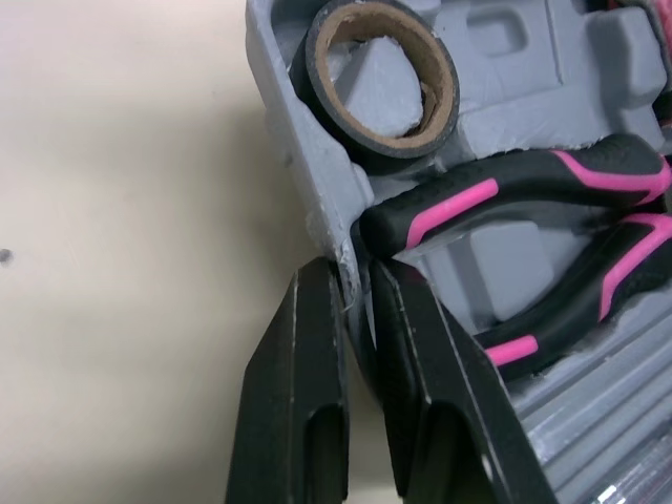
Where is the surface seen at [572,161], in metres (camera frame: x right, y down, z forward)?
(0.060, -0.023, 0.103)

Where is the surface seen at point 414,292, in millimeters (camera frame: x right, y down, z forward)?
(14, 7, 75)

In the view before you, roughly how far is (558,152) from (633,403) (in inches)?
2.76

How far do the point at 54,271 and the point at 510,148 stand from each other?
12.5cm

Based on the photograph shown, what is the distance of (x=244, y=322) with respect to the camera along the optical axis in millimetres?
106

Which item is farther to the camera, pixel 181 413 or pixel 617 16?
pixel 617 16

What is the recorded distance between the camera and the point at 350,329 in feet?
0.272

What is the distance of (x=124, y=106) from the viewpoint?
119 millimetres

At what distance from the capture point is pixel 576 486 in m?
0.095

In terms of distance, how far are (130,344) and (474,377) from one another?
8.2 cm

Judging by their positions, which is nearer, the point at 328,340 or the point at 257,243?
the point at 328,340

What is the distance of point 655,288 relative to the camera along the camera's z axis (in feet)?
0.388

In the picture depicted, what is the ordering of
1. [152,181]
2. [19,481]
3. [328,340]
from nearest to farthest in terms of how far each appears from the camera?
[328,340], [19,481], [152,181]

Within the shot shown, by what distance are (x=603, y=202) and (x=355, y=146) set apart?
7.3 cm

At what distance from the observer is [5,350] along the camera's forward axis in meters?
0.095

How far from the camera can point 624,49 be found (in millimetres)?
127

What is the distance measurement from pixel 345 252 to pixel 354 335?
1.7 centimetres

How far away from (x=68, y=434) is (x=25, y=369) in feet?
0.061

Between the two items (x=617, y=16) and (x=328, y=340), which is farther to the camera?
(x=617, y=16)

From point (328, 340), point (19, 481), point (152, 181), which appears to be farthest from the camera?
point (152, 181)

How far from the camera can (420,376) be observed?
2.37 inches

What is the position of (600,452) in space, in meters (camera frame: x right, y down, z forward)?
(0.065, 0.050, 0.100)

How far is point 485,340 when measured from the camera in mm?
99
